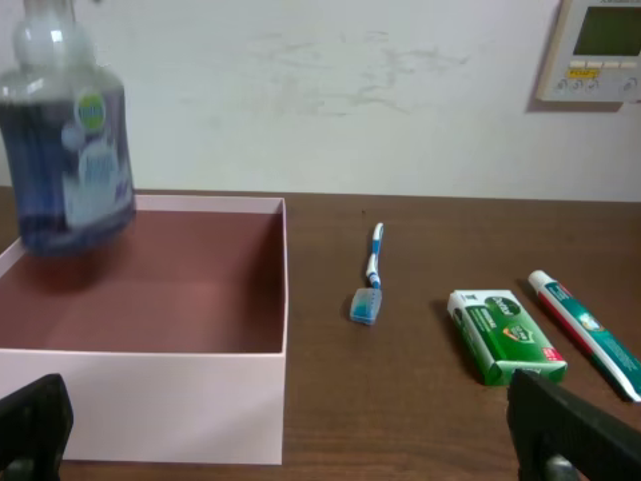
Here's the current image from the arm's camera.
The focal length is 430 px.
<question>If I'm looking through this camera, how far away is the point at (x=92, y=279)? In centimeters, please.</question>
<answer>The depth is 39.5 cm.</answer>
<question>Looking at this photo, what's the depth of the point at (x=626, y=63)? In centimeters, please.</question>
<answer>Roughly 56.5 cm from the viewpoint.</answer>
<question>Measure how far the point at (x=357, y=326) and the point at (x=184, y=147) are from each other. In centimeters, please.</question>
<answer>I'd say 36.4 cm.</answer>
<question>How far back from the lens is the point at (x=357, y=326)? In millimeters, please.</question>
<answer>Its depth is about 378 mm.</answer>
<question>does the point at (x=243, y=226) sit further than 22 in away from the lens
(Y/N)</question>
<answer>N</answer>
